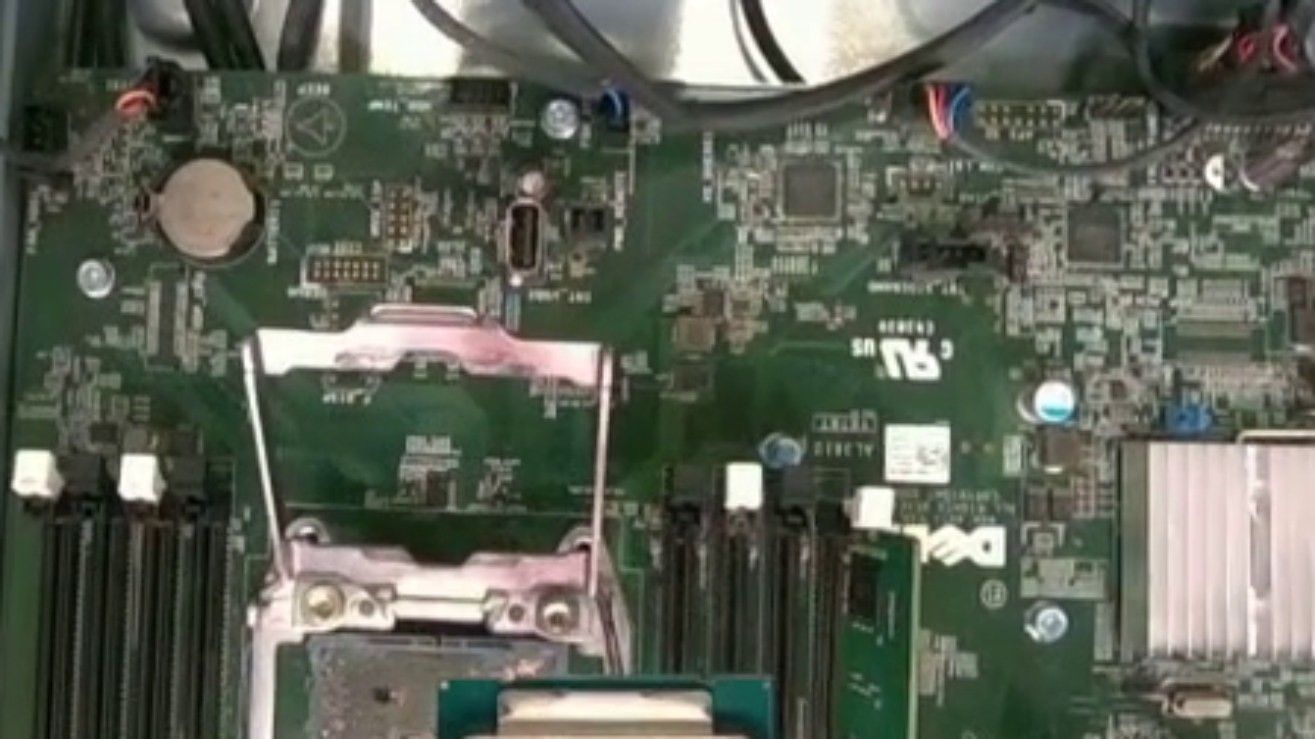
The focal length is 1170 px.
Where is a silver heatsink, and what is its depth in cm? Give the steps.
Position in the image: (1245, 540)
Edges: (1247, 443), (1247, 658)
Span in the image = 658 - 443 = 215 px
Physical span ≈ 4.1 cm
Depth = focal length × physical span / span in the image = 1170 × 4.1 / 215 = 22.3 cm
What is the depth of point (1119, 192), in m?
0.237
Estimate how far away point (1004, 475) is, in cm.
23.4
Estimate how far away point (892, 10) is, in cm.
25.4
